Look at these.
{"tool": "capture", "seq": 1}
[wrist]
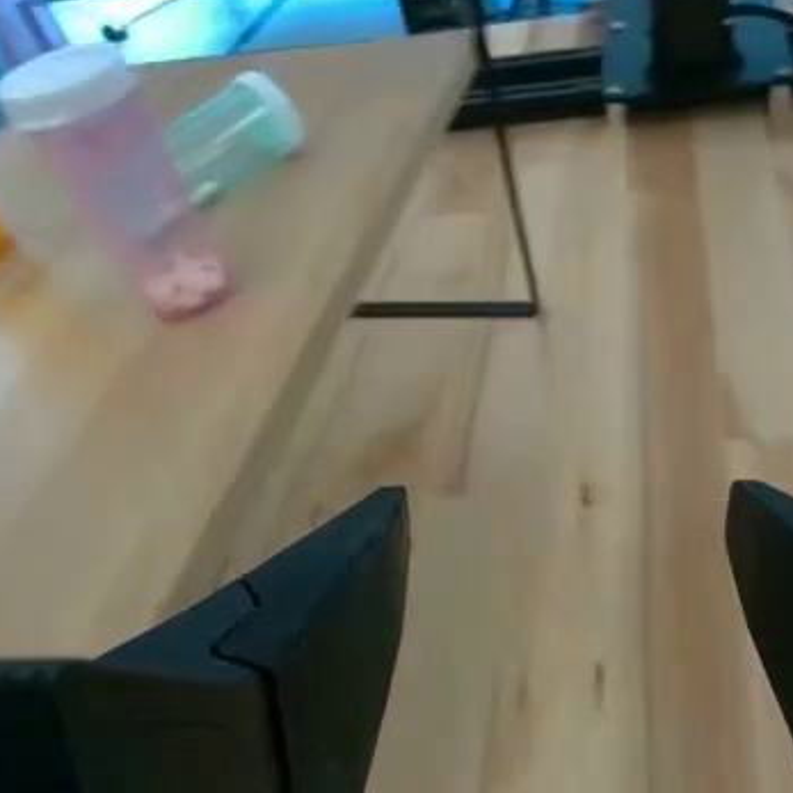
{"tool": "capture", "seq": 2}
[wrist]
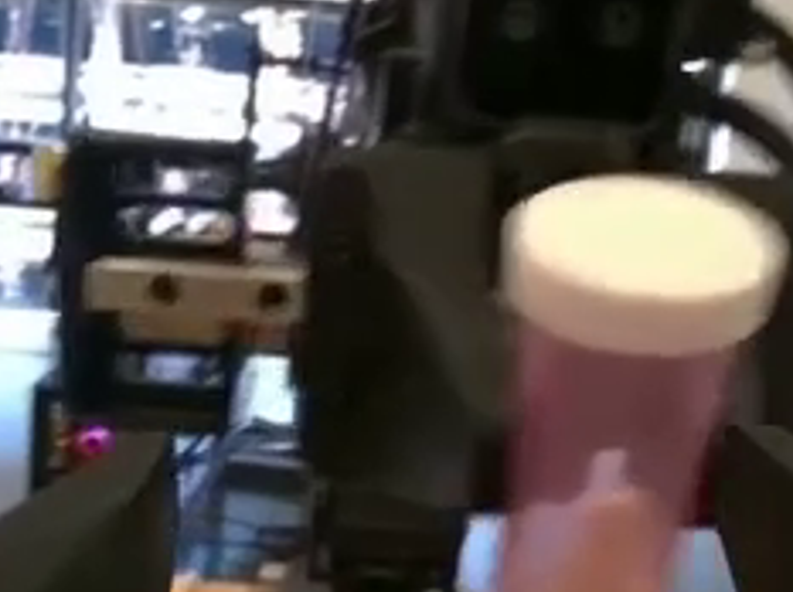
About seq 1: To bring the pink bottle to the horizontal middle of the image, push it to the right.
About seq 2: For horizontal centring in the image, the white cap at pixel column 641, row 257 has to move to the left.
